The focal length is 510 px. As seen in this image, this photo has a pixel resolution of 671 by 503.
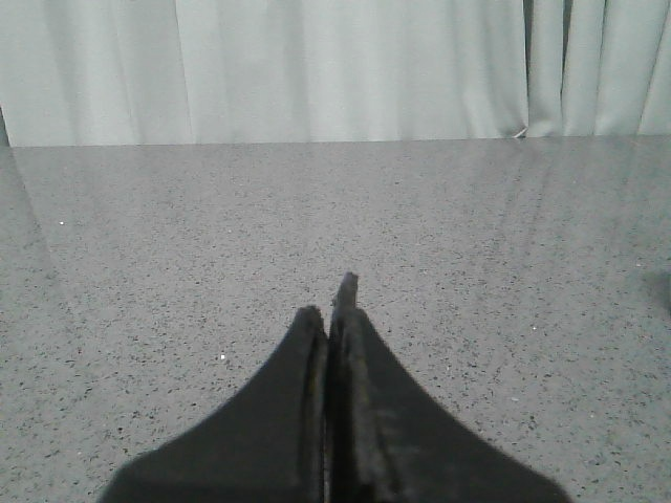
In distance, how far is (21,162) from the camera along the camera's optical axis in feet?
2.477

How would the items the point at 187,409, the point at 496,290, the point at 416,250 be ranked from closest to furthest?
the point at 187,409 → the point at 496,290 → the point at 416,250

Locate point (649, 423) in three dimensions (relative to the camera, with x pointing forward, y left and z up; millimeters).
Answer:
(299, -181, -113)

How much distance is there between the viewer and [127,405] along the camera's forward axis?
0.322m

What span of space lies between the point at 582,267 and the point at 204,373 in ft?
1.085

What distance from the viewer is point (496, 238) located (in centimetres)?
51.1

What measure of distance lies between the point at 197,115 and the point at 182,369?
0.535 meters

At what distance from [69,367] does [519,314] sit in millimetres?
327

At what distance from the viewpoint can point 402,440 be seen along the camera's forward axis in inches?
2.68

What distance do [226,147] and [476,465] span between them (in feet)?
2.571

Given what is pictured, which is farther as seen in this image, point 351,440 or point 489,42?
point 489,42

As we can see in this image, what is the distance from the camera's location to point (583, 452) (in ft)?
0.930

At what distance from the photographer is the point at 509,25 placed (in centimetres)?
74.0

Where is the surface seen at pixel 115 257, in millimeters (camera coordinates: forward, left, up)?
(492, 210, -28)

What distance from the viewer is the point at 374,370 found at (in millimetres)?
89

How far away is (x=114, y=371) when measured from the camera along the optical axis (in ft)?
1.146

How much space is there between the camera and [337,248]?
0.498m

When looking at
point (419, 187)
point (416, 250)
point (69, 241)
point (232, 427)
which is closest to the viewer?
point (232, 427)

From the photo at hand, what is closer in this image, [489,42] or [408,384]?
[408,384]

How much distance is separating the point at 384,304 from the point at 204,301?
14.6cm

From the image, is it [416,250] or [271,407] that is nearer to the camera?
[271,407]

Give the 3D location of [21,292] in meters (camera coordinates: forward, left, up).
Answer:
(0.441, 0.268, -0.055)

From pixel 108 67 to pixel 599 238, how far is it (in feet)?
2.297
